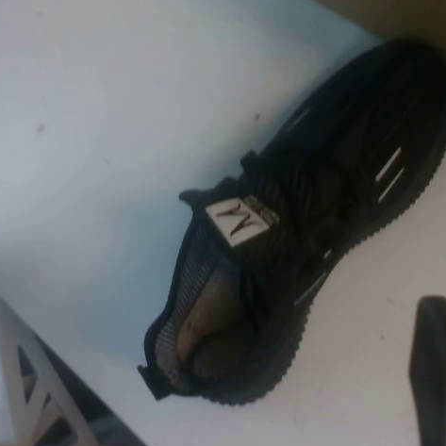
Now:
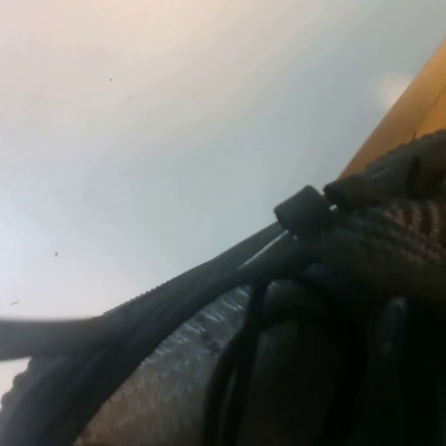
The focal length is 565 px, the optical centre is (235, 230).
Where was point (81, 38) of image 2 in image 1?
out of view
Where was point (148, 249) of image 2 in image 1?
out of view
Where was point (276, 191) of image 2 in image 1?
out of view
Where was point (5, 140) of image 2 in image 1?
out of view
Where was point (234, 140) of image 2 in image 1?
out of view
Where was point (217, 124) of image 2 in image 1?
out of view
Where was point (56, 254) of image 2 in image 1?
out of view
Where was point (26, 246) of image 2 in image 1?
out of view
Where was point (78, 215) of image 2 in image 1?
out of view
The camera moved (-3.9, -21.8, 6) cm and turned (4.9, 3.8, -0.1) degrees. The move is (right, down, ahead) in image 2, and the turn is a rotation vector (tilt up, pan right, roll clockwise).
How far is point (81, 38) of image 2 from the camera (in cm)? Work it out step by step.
Same point in image 1: out of view, so can't triangulate
Depth by eye ≈ 51.8 cm
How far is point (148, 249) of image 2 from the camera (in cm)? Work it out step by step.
Same point in image 1: out of view, so can't triangulate
Depth by eye ≈ 44.2 cm
